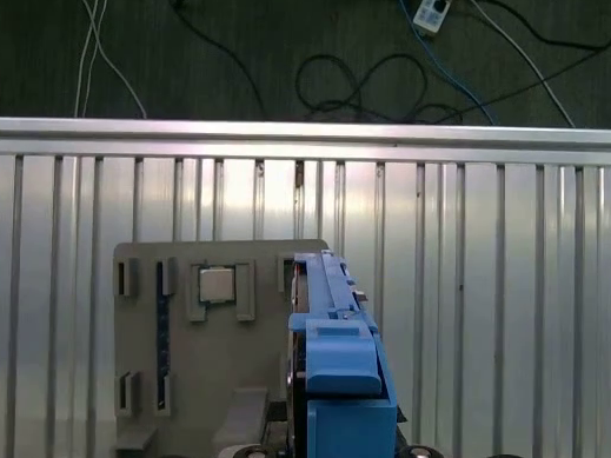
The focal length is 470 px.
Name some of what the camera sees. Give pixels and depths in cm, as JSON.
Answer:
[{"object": "small square chip", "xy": [218, 286], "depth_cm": 44.0}, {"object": "grey parts tray", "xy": [151, 427], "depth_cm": 43.5}]

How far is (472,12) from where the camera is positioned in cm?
134.9

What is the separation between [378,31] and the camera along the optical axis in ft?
4.400

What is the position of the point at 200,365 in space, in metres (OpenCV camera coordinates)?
(-0.101, 0.131, 0.444)

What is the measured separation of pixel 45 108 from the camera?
132.2 centimetres

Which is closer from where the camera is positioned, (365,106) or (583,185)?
(583,185)

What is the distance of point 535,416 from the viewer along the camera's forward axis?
0.454 meters

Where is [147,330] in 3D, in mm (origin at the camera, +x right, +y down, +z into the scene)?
(-152, 97, 444)

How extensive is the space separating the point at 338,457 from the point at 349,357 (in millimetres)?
23

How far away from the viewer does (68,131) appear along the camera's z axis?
0.463 metres

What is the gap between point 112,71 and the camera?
1.330 metres

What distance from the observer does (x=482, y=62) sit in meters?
1.343

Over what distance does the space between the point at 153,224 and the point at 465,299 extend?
31.7cm

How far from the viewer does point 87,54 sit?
1.333 m

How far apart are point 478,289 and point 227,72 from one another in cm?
107.7

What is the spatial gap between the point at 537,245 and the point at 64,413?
0.497 metres

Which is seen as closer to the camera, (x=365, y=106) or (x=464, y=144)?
(x=464, y=144)

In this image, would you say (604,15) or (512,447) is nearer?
(512,447)
